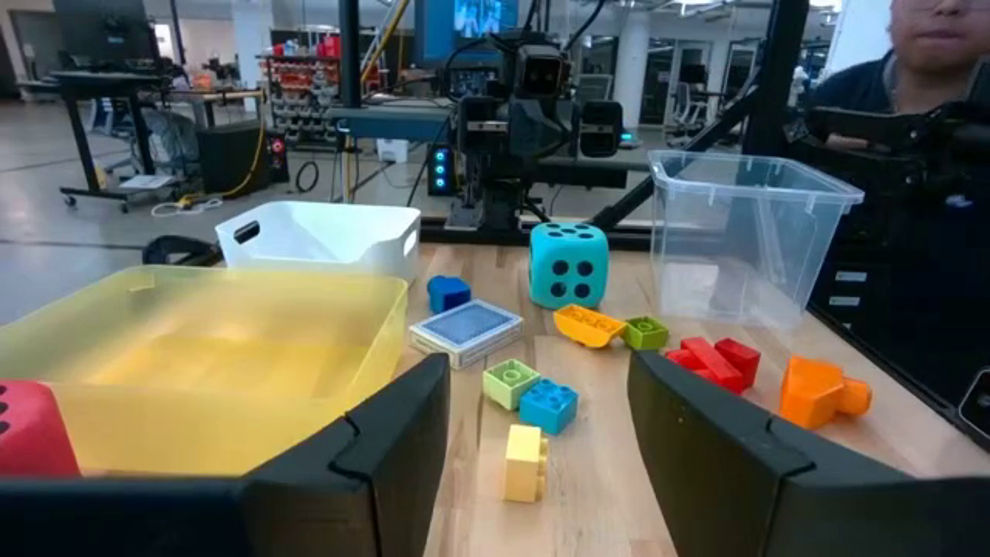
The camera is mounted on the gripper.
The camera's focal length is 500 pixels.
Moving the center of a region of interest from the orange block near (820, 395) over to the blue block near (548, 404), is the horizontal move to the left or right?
left

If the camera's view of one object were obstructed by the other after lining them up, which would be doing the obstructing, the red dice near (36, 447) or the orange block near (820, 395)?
the red dice

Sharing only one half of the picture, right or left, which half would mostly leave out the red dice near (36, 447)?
right

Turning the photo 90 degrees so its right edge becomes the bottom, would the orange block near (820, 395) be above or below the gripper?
below

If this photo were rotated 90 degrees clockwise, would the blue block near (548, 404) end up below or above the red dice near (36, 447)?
below

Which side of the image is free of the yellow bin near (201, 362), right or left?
right

